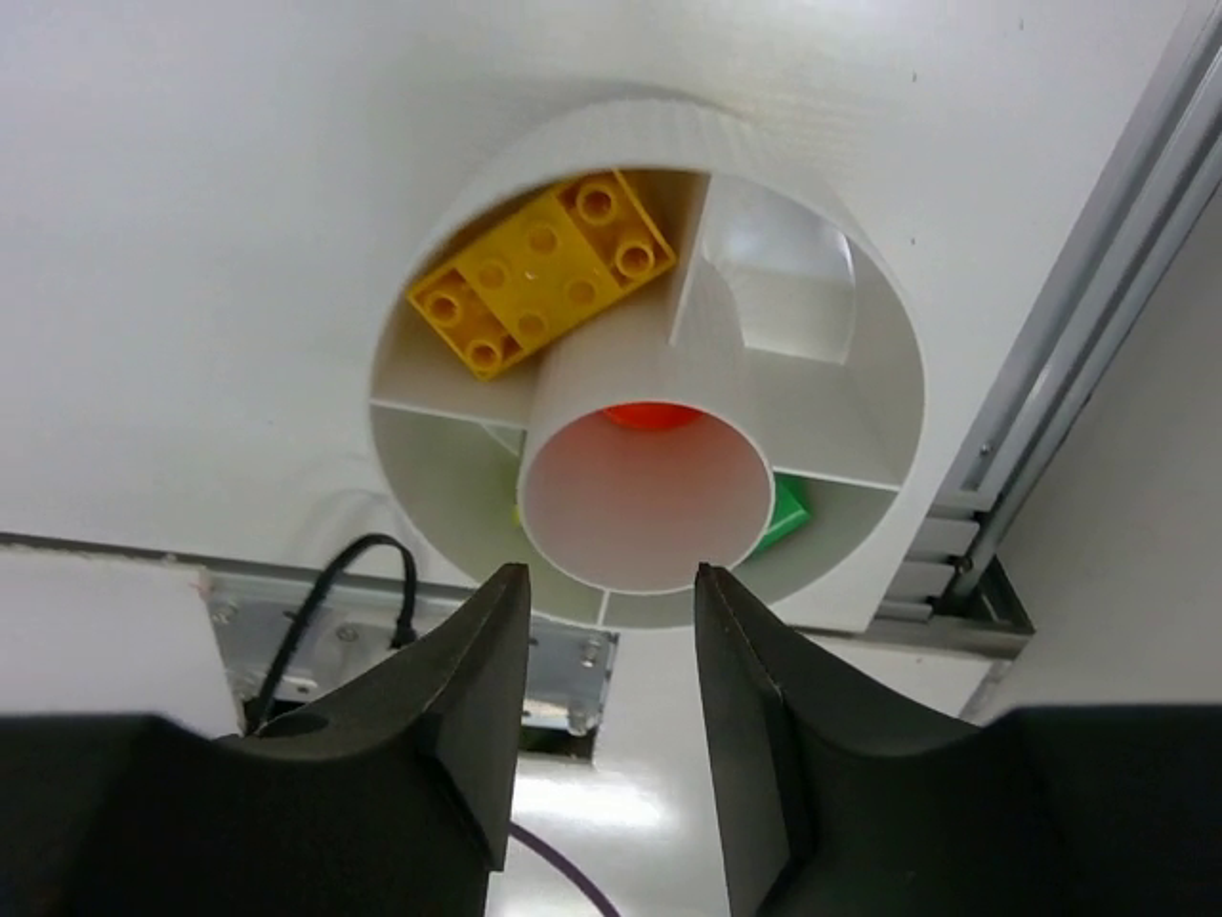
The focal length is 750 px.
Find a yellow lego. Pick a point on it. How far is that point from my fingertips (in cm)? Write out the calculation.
Where the fingertips would meet: at (610, 577), depth: about 14.9 cm
Yellow lego: at (562, 258), depth: about 18.6 cm
Ahead = object depth - fingertip depth = 18.6 - 14.9 = 3.7 cm
Right of the fingertips: about -1.3 cm
Down from the fingertips: about -7.3 cm
Distance = sqrt(ahead^2 + right^2 + down^2) = sqrt(3.7^2 + (-1.3)^2 + (-7.3)^2) = 8.3 cm
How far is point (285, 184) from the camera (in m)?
0.25
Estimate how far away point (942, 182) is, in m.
0.25
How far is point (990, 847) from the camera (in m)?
0.04
